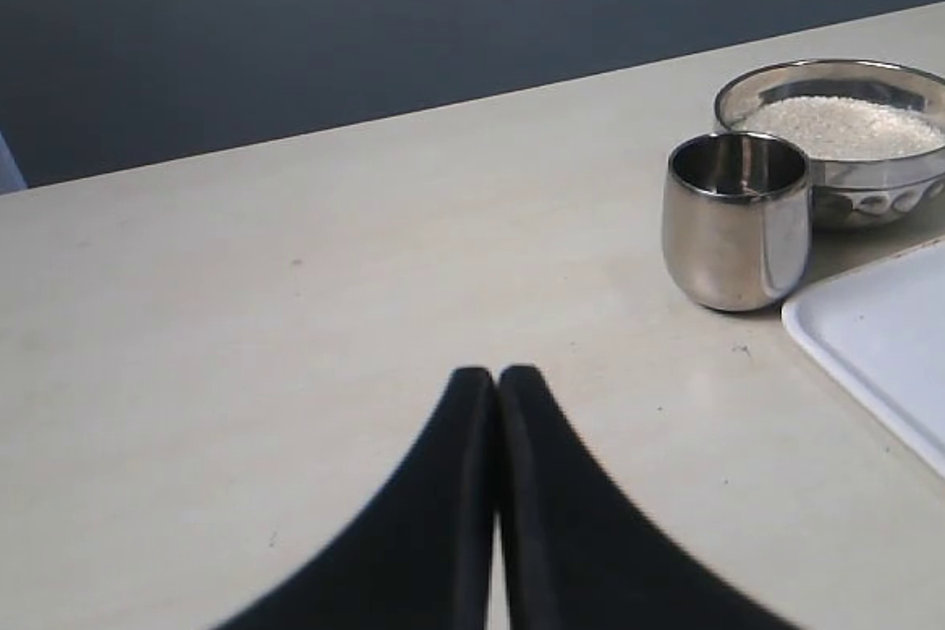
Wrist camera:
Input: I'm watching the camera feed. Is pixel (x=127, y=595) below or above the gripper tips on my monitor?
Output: below
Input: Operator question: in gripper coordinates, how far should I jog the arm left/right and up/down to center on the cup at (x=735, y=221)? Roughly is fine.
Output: 0.12 metres right / 0.07 metres down
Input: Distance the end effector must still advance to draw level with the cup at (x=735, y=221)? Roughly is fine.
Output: about 0.27 metres
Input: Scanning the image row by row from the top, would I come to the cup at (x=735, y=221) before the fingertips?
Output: yes
